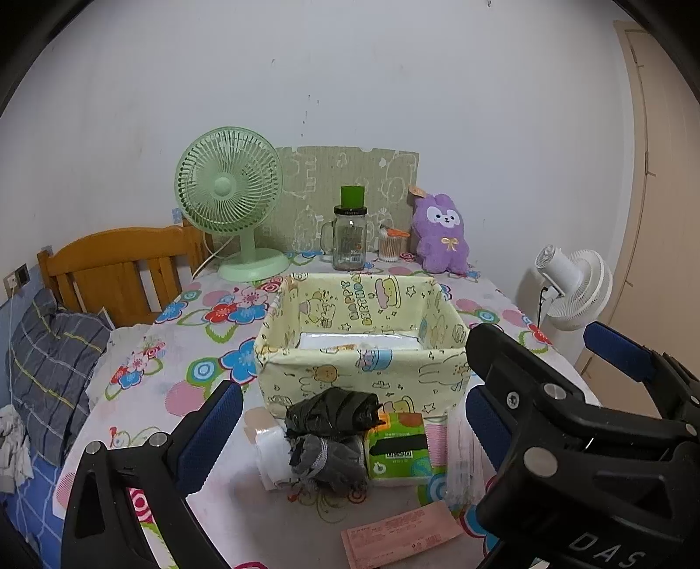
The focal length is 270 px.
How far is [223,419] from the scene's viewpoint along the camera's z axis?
89mm

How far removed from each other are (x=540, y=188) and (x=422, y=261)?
50.7cm

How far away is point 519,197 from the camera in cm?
67.4

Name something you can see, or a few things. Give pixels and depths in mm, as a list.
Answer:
- black bag roll (333,409): 187 mm
- tissue pack (396,447): 210 mm
- fabric bin (363,377): 219 mm

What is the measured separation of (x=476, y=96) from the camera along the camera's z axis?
519mm

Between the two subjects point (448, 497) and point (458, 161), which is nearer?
point (448, 497)

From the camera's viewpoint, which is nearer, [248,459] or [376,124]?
[248,459]

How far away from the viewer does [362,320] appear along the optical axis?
0.359 metres

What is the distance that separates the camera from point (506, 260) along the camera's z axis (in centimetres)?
77.8

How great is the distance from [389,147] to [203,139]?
44.4 centimetres

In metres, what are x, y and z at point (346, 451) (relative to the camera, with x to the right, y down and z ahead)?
(-0.005, 0.118, 0.196)

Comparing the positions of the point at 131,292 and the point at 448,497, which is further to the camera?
the point at 131,292

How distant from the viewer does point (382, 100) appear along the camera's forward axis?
52.8 cm

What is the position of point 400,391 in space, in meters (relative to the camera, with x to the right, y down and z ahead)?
(0.043, 0.078, 0.233)

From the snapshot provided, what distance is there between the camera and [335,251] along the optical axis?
1.904 feet

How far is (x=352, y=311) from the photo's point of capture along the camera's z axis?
0.352 metres

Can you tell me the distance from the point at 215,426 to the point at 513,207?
893 millimetres

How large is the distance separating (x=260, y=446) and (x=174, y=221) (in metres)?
0.690
